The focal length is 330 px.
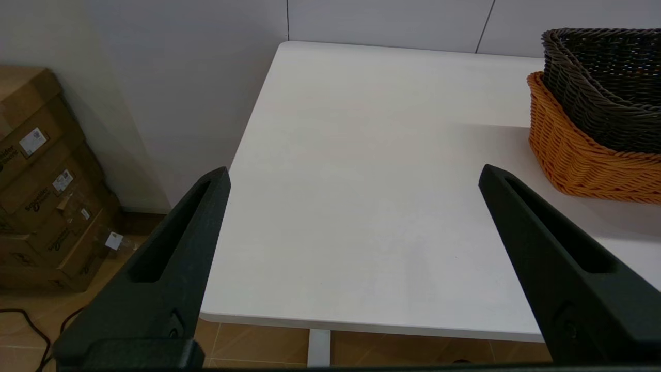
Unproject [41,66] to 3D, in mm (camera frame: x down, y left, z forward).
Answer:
(-284, 676, 759)

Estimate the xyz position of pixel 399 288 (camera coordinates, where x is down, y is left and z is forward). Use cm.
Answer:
(9.1, -5.9, 30.9)

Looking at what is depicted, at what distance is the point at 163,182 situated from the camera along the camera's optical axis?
1.00m

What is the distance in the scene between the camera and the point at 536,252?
0.09 meters

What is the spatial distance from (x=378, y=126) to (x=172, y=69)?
51.6cm

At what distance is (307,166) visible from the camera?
0.42 m

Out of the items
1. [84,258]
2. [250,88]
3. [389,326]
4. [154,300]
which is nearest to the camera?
[154,300]

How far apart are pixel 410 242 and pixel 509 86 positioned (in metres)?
0.43

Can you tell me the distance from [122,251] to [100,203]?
0.572 ft

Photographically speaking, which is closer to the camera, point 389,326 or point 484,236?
point 389,326

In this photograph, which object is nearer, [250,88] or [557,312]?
[557,312]

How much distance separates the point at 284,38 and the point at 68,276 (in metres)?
0.88

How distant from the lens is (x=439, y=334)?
0.29 meters

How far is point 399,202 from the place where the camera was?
387 mm

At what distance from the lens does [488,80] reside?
616 mm

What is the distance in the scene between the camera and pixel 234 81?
2.452 feet

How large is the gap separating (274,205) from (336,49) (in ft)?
1.38

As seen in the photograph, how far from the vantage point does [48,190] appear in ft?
2.69

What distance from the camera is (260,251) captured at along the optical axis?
0.33m

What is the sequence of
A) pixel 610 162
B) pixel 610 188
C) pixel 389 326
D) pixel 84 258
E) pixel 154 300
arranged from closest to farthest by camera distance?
pixel 154 300
pixel 389 326
pixel 610 162
pixel 610 188
pixel 84 258

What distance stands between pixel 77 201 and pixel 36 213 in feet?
0.41

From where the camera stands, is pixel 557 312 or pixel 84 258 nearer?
pixel 557 312

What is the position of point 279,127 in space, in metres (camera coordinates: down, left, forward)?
(-0.090, 0.080, 0.473)
